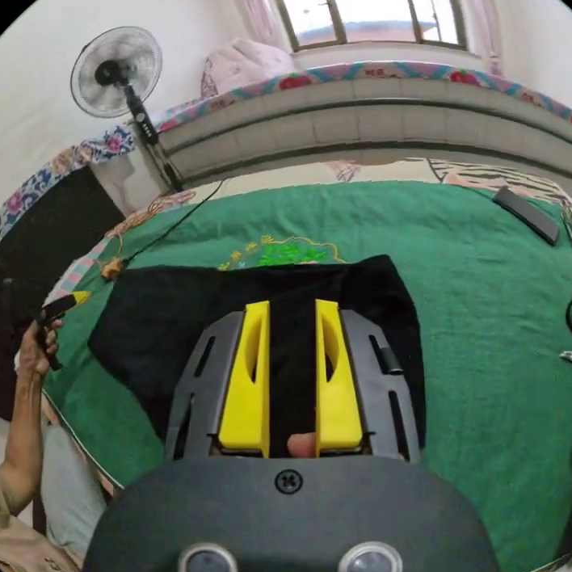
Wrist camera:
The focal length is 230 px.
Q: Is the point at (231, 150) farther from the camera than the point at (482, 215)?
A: Yes
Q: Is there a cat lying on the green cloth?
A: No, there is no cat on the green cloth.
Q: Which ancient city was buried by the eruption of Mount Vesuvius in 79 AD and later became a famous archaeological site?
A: Pompeii was buried by that eruption.
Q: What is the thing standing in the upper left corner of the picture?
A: It is an electric fan on a stand.
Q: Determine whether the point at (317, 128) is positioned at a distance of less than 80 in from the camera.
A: Yes
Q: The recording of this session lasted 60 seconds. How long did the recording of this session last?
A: 60 seconds
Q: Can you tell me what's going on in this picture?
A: A gripper with yellow-lined jaws is held over a folded black garment on a green-covered bed, with a person at the left holding a black and yellow device and a fan and window in the background.
